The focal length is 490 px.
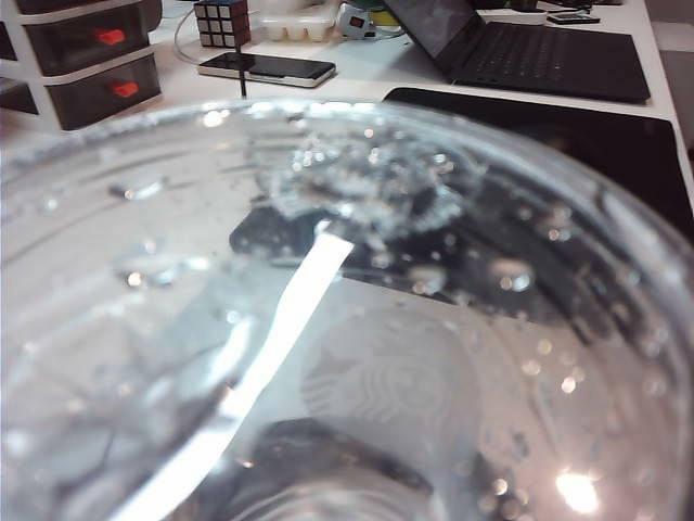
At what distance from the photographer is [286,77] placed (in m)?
0.592

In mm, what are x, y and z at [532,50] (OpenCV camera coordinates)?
(239, -286, 669)

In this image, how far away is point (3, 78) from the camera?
1.523ft

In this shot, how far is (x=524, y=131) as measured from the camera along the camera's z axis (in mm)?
467

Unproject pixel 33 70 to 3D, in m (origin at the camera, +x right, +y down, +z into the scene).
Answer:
(-0.283, -0.168, 0.431)

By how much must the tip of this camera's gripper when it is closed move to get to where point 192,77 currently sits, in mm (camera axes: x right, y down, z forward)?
(-195, -267, 522)

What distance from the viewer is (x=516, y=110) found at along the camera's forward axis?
1.688ft

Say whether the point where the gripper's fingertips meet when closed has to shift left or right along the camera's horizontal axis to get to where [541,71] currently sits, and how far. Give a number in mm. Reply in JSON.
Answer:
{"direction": "right", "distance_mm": 234}

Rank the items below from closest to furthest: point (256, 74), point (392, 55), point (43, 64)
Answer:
1. point (43, 64)
2. point (256, 74)
3. point (392, 55)

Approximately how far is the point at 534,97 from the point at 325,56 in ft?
0.989

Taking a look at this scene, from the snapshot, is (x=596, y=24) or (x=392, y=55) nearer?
(x=392, y=55)

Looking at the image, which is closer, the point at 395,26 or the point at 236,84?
the point at 236,84

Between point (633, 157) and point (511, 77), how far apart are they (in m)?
0.208

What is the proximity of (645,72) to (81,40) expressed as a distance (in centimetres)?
64.5

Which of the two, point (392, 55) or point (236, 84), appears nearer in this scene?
point (236, 84)

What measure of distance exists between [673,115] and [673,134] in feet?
0.208

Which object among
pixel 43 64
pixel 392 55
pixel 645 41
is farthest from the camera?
pixel 645 41

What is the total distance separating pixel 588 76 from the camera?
1.938 feet

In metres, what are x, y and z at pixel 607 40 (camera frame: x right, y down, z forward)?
(0.372, -0.327, 0.731)

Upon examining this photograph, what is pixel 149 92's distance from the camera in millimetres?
533

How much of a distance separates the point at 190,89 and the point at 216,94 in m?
0.039

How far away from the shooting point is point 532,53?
2.164 ft

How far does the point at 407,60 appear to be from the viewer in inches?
26.98

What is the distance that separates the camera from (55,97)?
44.5 centimetres

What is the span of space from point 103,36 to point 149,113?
3.19 inches

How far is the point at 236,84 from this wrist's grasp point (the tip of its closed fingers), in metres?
0.578
